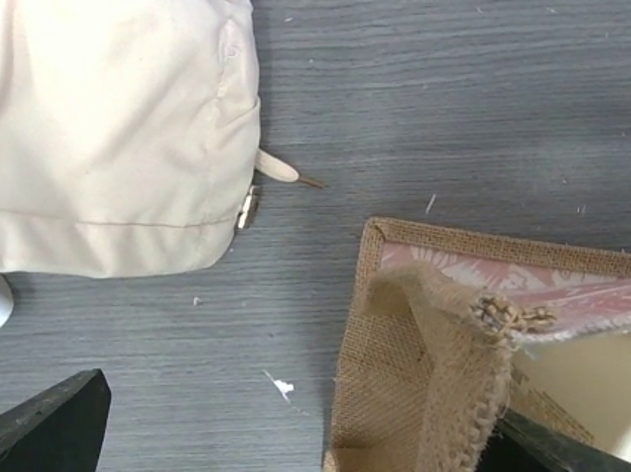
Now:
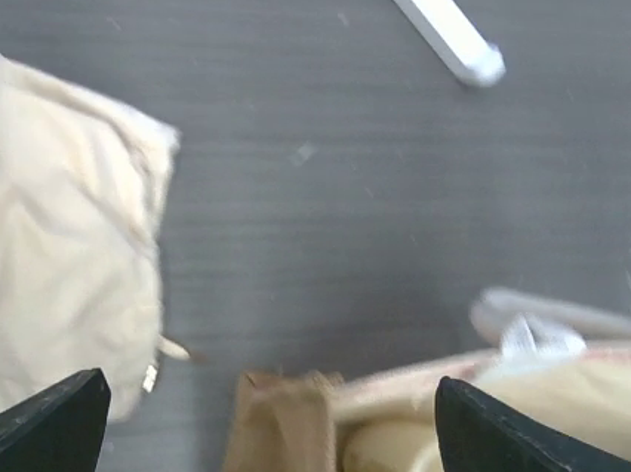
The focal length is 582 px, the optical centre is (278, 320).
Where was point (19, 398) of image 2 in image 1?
[59, 245]
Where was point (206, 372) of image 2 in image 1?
[322, 203]
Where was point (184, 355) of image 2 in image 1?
[291, 178]
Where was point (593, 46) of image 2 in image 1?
out of view
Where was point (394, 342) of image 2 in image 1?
[612, 161]
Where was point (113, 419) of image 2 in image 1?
[195, 267]
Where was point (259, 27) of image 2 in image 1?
out of view
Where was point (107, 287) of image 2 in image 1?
[174, 74]
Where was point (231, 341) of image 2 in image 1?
[361, 156]
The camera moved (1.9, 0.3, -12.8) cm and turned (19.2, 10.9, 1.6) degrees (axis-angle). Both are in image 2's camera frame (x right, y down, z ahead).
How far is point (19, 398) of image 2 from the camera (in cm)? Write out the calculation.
In image 1: (59, 245)
Lens distortion: small
With the camera's turn undone = (59, 245) rotated by (-19.2, -10.9, -1.6) degrees = (-84, 454)
Shift in x = -84 − 19 = -103 px
Pixels from centre = -84 − 278 = -362 px
Depth = (focal length × move right − pixels from centre × move ahead) ÷ shift = (582 × 1.9 − (-362) × (-12.8)) ÷ (-103) = (1105.8 − 4633.6) ÷ (-103) = -3527.8 ÷ (-103) = 34.3 cm
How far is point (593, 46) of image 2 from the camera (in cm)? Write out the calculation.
In image 1: out of view, so can't triangulate
Estimated depth ≈ 51.7 cm
